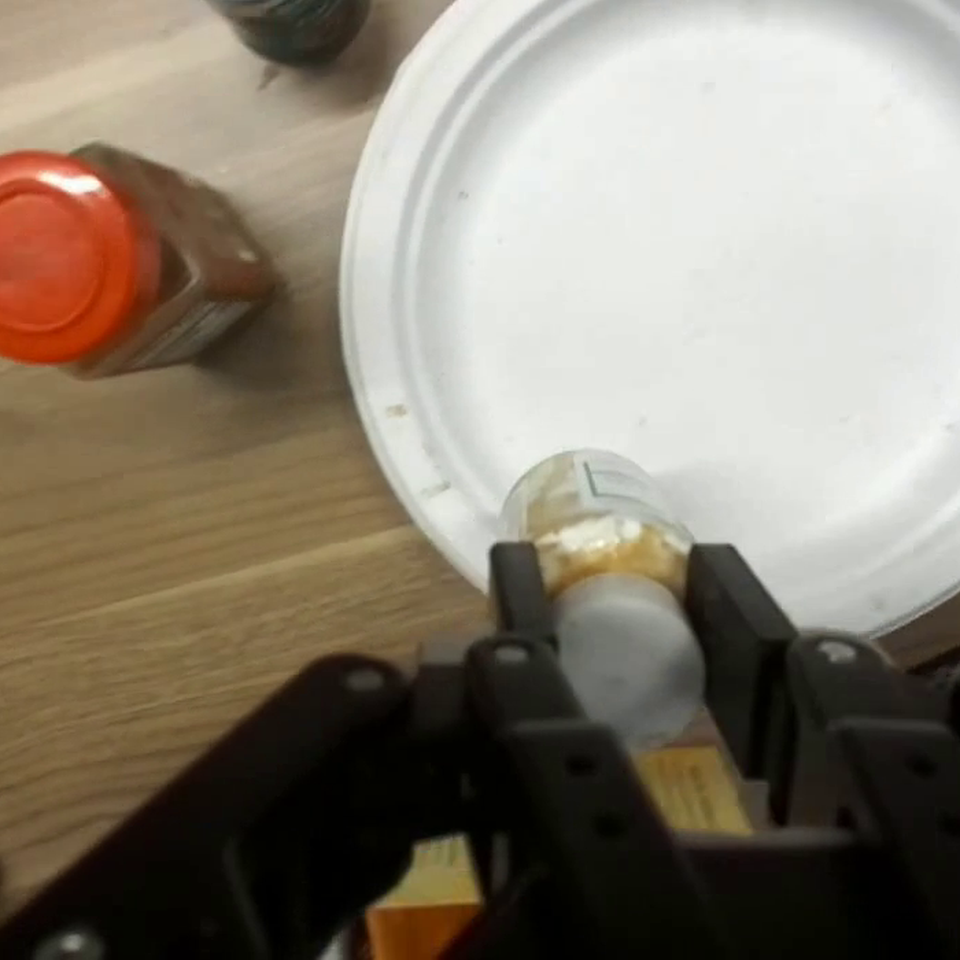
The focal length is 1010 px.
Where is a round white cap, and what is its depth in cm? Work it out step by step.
Location: (628, 646)
Edges: (591, 577), (672, 739)
Size in the image = sqrt((672 - 591)^2 + (739 - 577)^2) = 181 px
Physical size: about 2.8 cm
Distance from the camera = focal length * physical size / size in the image = 1010 * 2.8 / 181 = 15.6 cm
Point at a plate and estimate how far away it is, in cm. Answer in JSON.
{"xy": [750, 214], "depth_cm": 29.4}
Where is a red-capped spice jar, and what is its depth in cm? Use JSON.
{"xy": [104, 269], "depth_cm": 20.7}
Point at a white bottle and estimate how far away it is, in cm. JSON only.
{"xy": [586, 509], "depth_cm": 18.3}
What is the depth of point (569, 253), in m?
0.301
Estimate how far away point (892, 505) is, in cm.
29.9
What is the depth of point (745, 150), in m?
0.290
